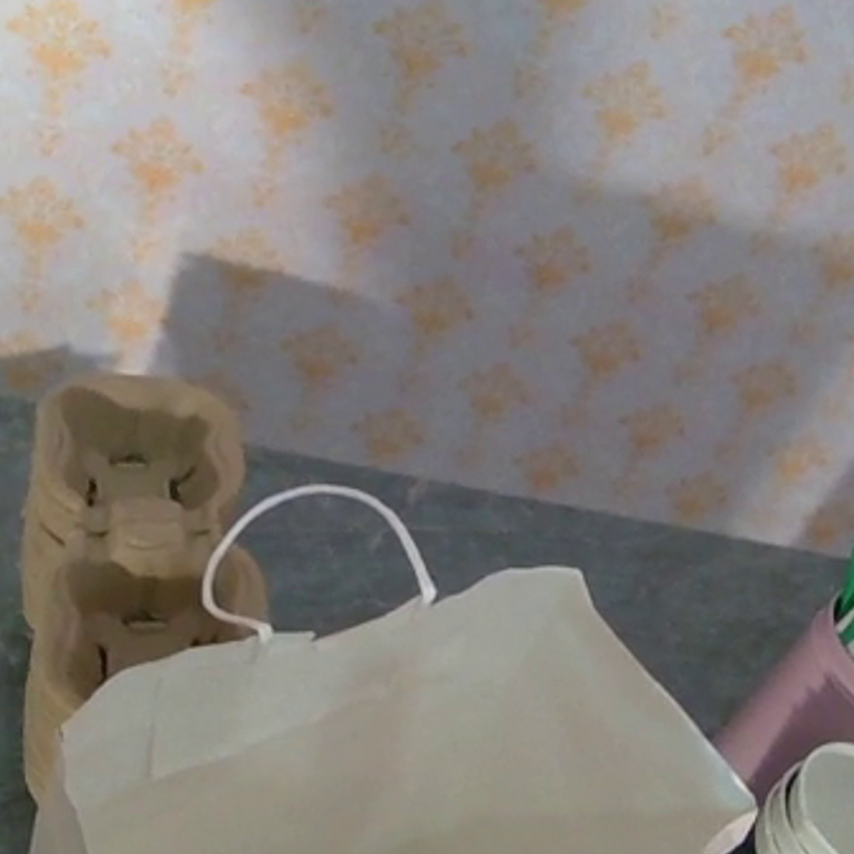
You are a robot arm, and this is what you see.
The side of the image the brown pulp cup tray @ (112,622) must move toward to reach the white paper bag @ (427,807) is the right.
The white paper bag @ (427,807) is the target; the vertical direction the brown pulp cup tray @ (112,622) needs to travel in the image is down.
